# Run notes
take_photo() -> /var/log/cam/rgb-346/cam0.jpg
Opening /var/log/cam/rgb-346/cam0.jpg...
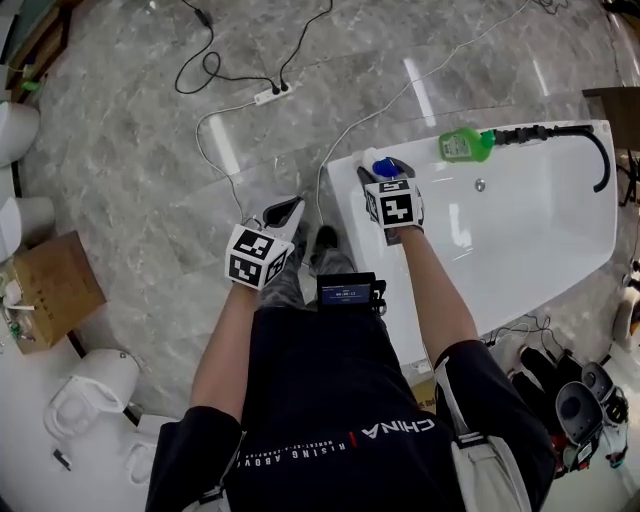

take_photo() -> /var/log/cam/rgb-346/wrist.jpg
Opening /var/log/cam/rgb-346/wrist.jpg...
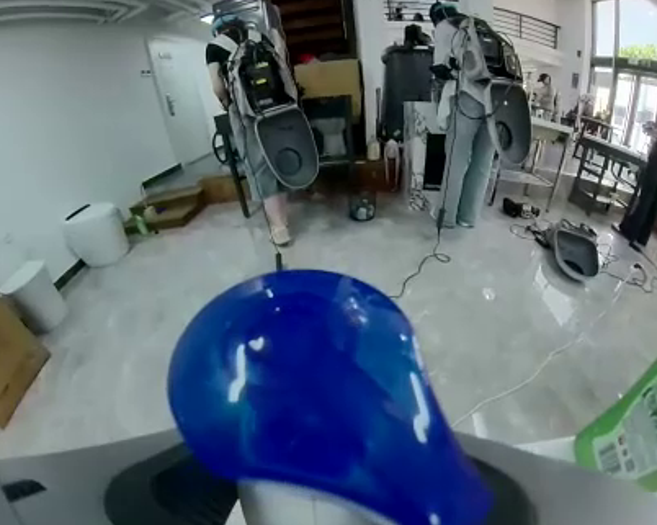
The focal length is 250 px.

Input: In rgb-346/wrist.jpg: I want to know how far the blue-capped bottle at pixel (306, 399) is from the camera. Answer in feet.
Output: 0.2
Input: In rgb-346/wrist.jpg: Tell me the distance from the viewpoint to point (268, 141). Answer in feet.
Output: 4.2
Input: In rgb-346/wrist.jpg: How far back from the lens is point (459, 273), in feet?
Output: 4.2
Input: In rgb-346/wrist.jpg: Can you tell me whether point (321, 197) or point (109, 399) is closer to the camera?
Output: point (109, 399)
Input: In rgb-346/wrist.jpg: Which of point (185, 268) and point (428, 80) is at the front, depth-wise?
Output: point (185, 268)
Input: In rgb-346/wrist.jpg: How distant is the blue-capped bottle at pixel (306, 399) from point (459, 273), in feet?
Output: 4.6
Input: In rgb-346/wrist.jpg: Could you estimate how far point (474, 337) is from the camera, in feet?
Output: 3.0
